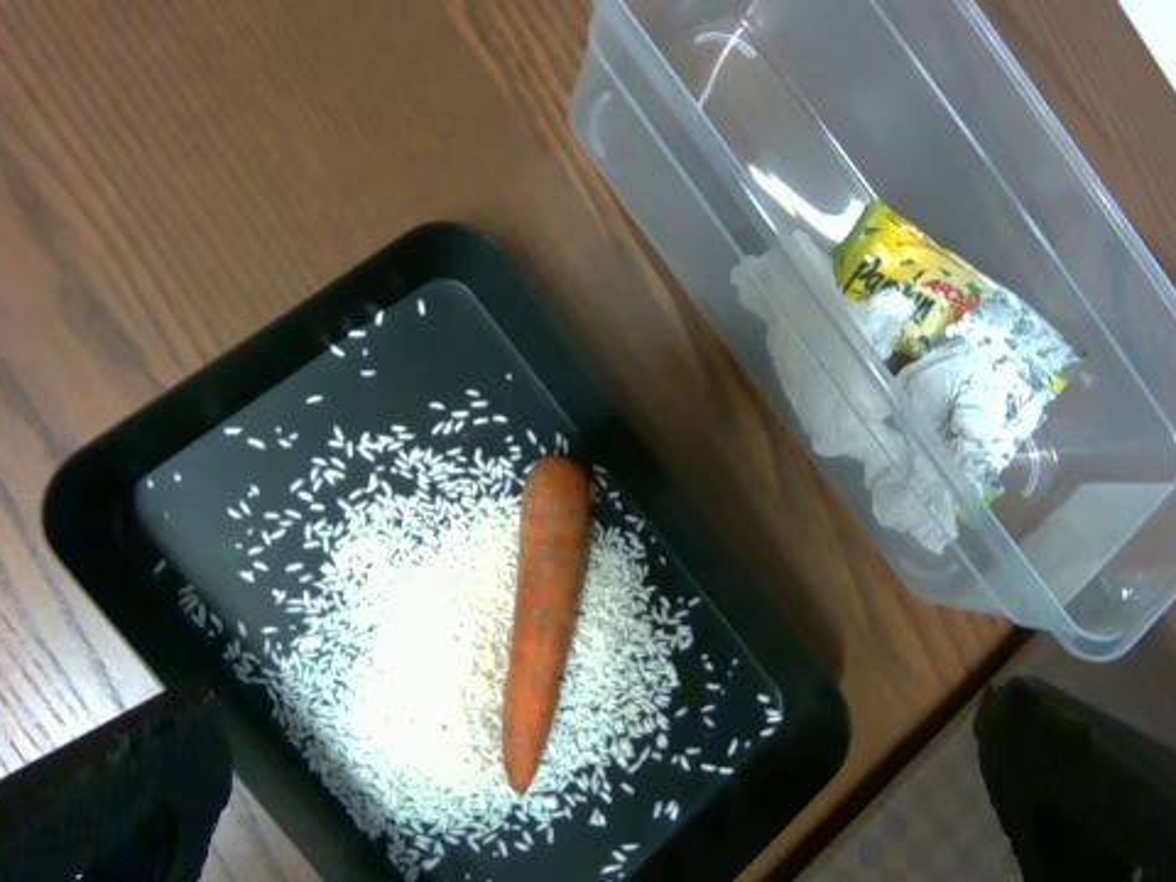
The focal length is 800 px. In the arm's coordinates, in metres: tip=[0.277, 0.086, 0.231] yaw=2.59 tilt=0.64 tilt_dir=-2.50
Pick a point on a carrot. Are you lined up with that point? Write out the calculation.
Carrot: at (557, 493)
Where the gripper would land if lowered vertically: (439, 599)
Error right in the picture ≈ 0.042 m
Error up in the picture ≈ 0.042 m
Picture right, in the arm's axes = (cos(yaw), sin(yaw)) = (cos(2.59), sin(2.59)) = (-0.852, 0.524)
Picture up, in the arm's axes = (-sin(yaw), cos(yaw)) = (-0.524, -0.852)
Move = error right × picture right + error up × picture up = 0.042 × (-0.852, 0.524) + 0.042 × (-0.524, -0.852) = (-0.058, -0.014) m
Goal = tip + move = (0.277, 0.086) + (-0.058, -0.014) = (0.219, 0.072) m
Length of the move = √((-0.058)² + (-0.014)²) = 0.060 m
Lined up (within 0.02 m)? 0.060 ≥ 0.02, so no
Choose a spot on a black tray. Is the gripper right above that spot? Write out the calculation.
Black tray: at (121, 513)
Where the gripper would land if lowered vertically: (439, 599)
Error right in the picture ≈ -0.120 m
Error up in the picture ≈ 0.032 m
Picture right, in the arm's axes = (cos(yaw), sin(yaw)) = (cos(2.59), sin(2.59)) = (-0.852, 0.524)
Picture up, in the arm's axes = (-sin(yaw), cos(yaw)) = (-0.524, -0.852)
Move = error right × picture right + error up × picture up = -0.120 × (-0.852, 0.524) + 0.032 × (-0.524, -0.852) = (0.085, -0.090) m
Goal = tip + move = (0.277, 0.086) + (0.085, -0.090) = (0.362, -0.004) m
Length of the move = √(0.085² + (-0.090)²) = 0.124 m
Lined up (within 0.02 m)? 0.124 ≥ 0.02, so no
